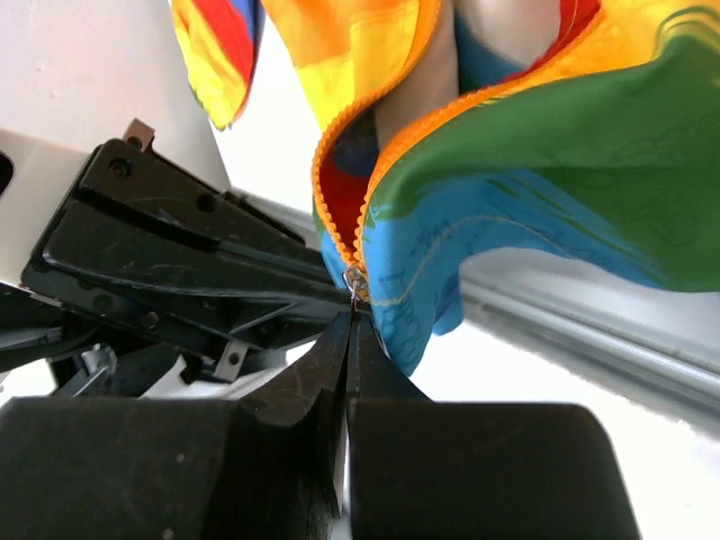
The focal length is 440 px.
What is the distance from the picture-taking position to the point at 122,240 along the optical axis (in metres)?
0.151

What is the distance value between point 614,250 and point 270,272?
0.366ft

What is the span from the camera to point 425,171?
0.105 metres

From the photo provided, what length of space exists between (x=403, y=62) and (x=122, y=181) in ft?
0.388

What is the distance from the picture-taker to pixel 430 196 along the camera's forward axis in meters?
0.111

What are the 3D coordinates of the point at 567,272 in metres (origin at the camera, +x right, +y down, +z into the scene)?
(0.094, 0.003, 0.210)

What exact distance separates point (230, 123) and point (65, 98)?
21.6 cm

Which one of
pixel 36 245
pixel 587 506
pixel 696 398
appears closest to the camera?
pixel 587 506

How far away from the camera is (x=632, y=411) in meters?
0.205

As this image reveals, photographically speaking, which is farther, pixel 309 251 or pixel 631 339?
pixel 631 339

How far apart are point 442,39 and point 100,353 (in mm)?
258

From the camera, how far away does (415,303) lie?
0.409 ft

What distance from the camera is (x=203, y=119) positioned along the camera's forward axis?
2.033ft

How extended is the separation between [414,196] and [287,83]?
0.983 feet

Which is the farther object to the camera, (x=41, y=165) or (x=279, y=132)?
(x=279, y=132)

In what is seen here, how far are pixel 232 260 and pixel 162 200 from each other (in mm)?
32

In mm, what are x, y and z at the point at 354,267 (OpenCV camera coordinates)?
(-5, 0, 137)

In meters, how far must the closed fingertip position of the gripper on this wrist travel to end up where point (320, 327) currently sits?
0.040

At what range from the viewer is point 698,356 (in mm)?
174

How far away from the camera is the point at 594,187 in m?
0.112

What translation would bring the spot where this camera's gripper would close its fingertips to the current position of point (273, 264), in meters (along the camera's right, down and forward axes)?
(-0.030, -0.020, 0.014)

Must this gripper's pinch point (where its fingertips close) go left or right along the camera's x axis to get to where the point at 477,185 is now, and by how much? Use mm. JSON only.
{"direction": "right", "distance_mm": 33}

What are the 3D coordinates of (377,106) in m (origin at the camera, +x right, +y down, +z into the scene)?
(0.003, -0.064, 0.175)

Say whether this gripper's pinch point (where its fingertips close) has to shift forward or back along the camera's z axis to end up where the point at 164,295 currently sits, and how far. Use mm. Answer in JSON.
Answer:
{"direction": "forward", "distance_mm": 25}

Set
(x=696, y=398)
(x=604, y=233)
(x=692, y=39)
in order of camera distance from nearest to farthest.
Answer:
1. (x=692, y=39)
2. (x=604, y=233)
3. (x=696, y=398)

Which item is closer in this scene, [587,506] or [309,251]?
[587,506]

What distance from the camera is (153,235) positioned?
155 millimetres
